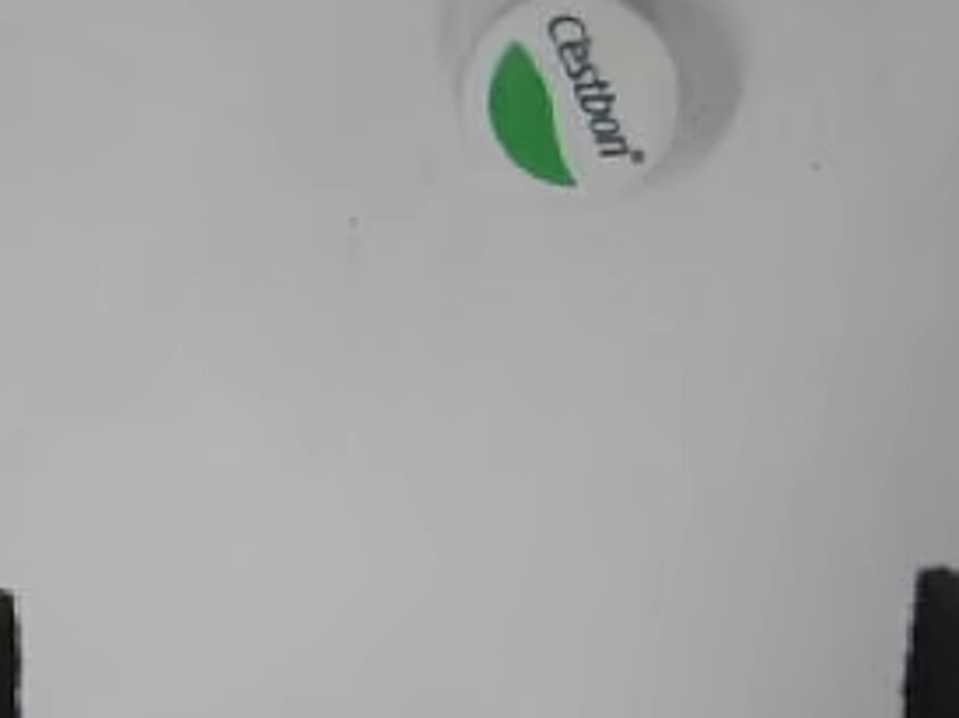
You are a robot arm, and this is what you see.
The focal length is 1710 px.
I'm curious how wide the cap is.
approximately 2.6cm
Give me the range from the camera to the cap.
approximately 22.6cm
